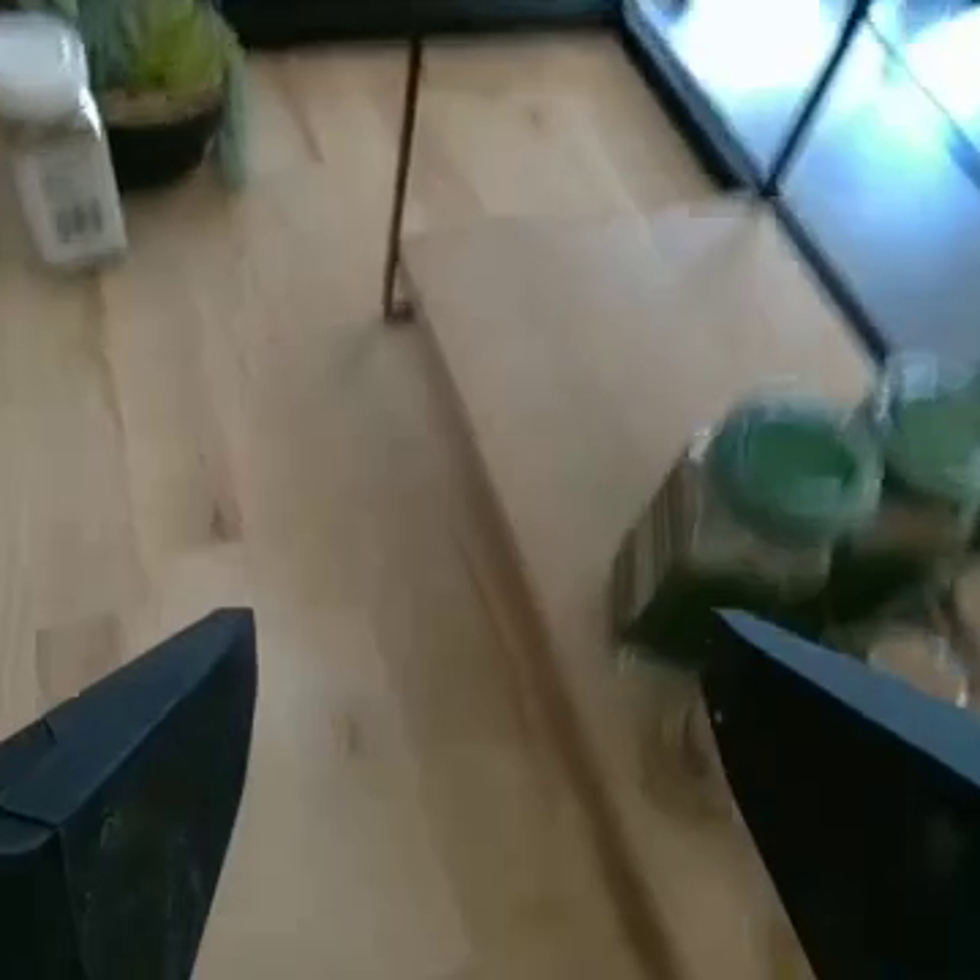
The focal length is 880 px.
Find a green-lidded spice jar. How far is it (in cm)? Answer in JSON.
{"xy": [769, 491], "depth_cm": 23.1}
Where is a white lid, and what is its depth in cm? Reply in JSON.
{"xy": [23, 44], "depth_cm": 35.8}
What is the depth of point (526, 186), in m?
0.512
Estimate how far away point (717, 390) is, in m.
0.385
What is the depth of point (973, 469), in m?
0.242
